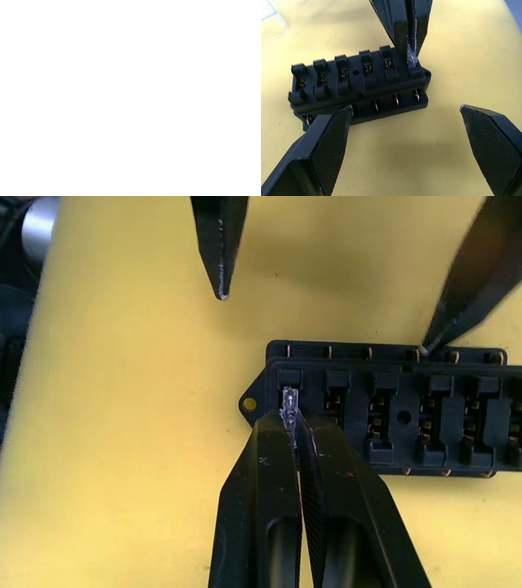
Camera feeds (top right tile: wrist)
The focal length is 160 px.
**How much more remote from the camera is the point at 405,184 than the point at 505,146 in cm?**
3.1

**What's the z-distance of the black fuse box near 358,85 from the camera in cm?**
10.2

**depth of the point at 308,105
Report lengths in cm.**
10.0

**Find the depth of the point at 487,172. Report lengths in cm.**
7.4

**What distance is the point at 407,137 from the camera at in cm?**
10.7

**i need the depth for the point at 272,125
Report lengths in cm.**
12.0

